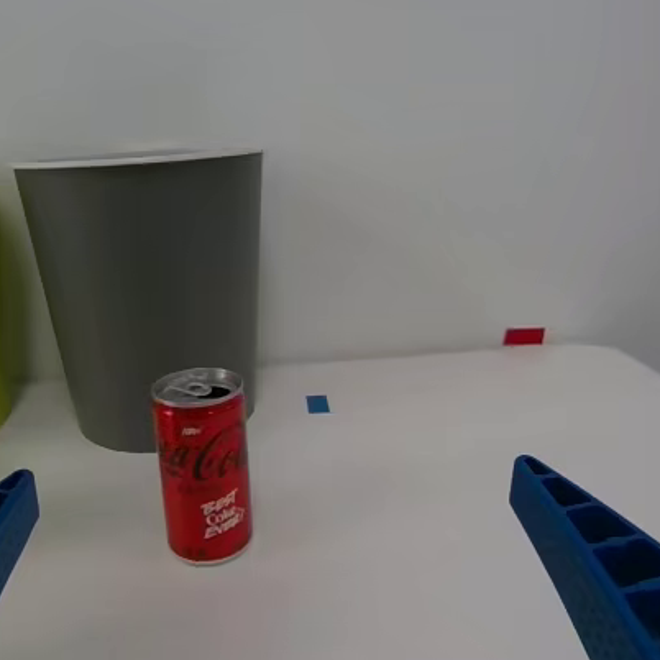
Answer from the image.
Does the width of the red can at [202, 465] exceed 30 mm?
Yes

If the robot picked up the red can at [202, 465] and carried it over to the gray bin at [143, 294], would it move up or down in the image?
Up

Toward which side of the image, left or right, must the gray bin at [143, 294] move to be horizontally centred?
Right

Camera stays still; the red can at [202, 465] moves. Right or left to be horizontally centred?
Right

